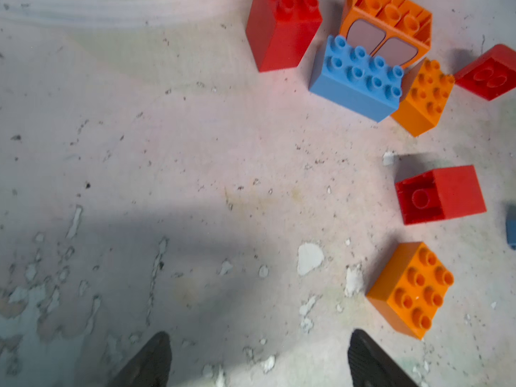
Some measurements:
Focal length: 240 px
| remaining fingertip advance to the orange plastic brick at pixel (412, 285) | 1.8 inches. |
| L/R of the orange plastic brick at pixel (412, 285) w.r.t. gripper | Right. |
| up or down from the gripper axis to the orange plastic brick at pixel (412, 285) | Down. |
